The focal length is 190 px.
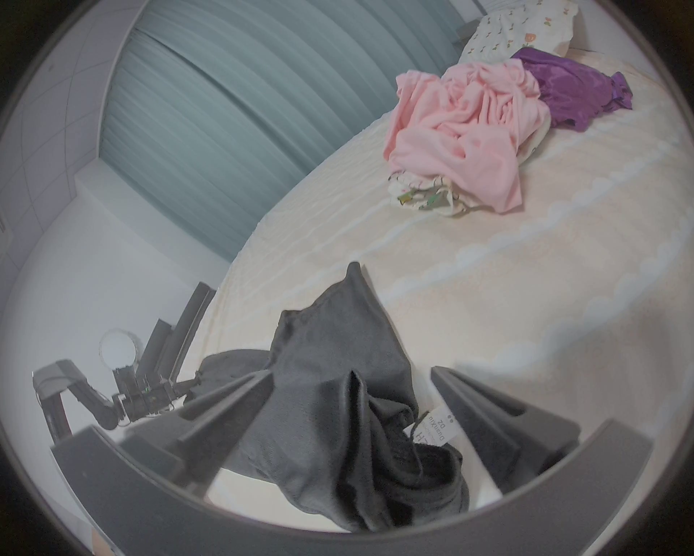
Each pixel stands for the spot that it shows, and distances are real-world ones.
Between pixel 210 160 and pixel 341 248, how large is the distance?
1.89m

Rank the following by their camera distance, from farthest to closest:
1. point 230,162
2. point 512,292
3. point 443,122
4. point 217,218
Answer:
point 217,218
point 230,162
point 443,122
point 512,292

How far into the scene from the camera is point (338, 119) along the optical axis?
3.508 ft

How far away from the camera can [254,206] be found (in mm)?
1681

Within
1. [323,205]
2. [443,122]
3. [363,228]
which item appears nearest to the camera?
[443,122]

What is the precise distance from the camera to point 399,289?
158mm

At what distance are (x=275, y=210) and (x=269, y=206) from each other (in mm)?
706

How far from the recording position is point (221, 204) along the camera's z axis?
5.414 feet

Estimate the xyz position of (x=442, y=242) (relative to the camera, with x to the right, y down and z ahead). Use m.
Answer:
(0.084, -0.031, 0.153)

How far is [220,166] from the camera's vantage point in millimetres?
1338

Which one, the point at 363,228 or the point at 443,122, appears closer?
the point at 443,122

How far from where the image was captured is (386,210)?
241mm

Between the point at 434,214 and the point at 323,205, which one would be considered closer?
the point at 434,214

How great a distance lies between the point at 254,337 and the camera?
0.30m

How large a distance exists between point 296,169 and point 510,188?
160.8 cm

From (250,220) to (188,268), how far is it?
3.490 ft

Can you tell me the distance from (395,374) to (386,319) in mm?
44

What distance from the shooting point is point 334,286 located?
210 mm

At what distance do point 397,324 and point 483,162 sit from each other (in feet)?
0.46

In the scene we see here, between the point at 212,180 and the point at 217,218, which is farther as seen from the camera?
the point at 217,218

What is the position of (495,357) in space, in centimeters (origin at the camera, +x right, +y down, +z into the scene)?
(8.5, 4.5, 8.4)

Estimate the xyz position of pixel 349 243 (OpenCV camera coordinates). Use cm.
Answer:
(0.4, -4.9, 25.8)

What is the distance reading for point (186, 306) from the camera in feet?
5.70
